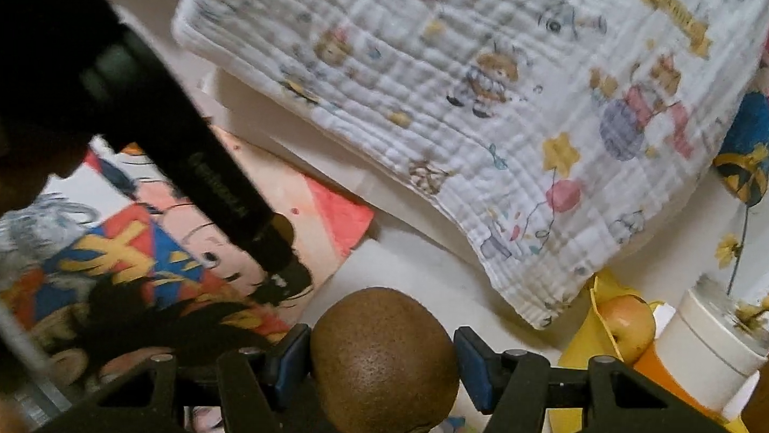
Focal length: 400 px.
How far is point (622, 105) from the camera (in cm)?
23.5
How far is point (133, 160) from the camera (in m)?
0.29
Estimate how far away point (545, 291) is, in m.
0.30
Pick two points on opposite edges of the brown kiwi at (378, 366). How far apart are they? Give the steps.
Real span: about 4.7 cm
Opposite edges: (315, 383), (453, 346)
Span in the image = sqrt((453 - 315)^2 + (383 - 346)^2) = 143 px
